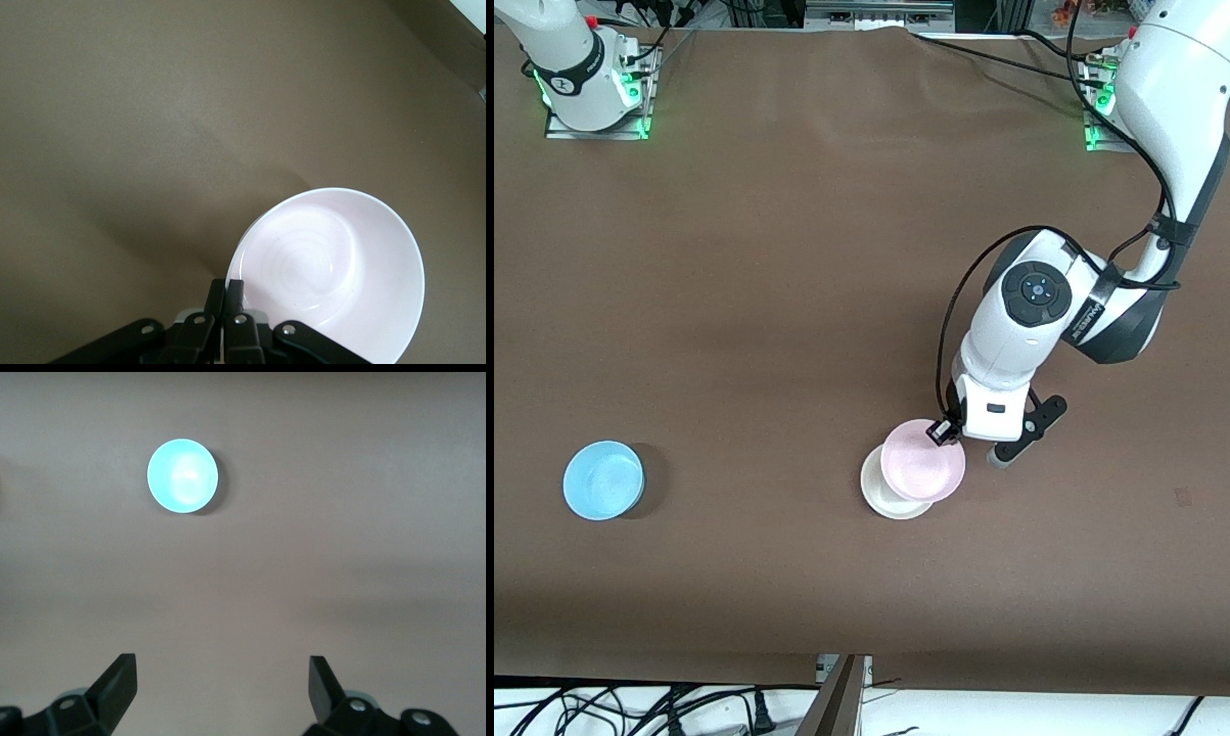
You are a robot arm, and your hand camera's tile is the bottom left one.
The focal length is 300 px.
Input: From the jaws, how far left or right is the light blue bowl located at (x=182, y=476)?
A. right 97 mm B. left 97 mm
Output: B
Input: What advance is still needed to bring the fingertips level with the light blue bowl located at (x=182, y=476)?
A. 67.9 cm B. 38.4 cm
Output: B
